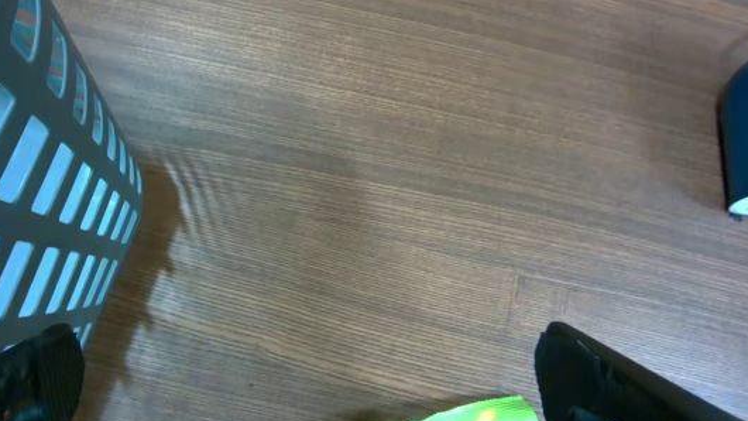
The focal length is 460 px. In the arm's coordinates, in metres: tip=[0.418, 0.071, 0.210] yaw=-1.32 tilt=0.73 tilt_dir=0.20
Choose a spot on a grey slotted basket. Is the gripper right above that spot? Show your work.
Grey slotted basket: pixel (2, 201)
Spot straight below the gripper: (292, 324)
Error right in the image ≈ -0.088 m
Error up in the image ≈ 0.038 m
Image right, in the arm's axes = (cos(yaw), sin(yaw)) = (cos(-1.32), sin(-1.32)) = (0.248, -0.969)
Image up, in the arm's axes = (-sin(yaw), cos(yaw)) = (0.969, 0.248)
Move = error right × image right + error up × image up = -0.088 × (0.248, -0.969) + 0.038 × (0.969, 0.248) = (0.015, 0.095) m
New position = tip + move = (0.418, 0.071) + (0.015, 0.095) = (0.433, 0.166) m
Distance to move = √(0.015² + 0.095²) = 0.096 m
Lined up (within 0.02 m)? 0.096 ≥ 0.02, so no
